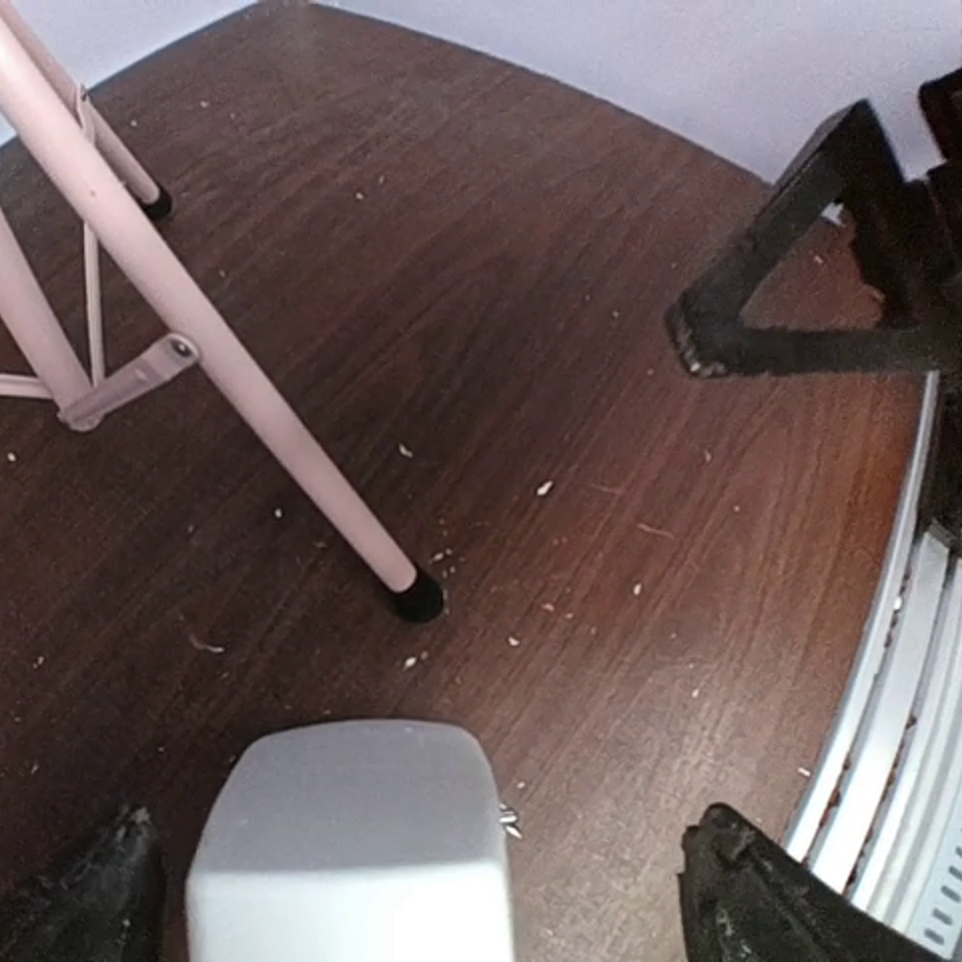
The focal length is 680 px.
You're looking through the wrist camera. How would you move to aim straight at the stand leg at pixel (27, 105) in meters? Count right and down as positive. [-0.093, -0.121]
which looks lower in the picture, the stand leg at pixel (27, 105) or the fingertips the fingertips
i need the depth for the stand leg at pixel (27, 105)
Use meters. 0.121
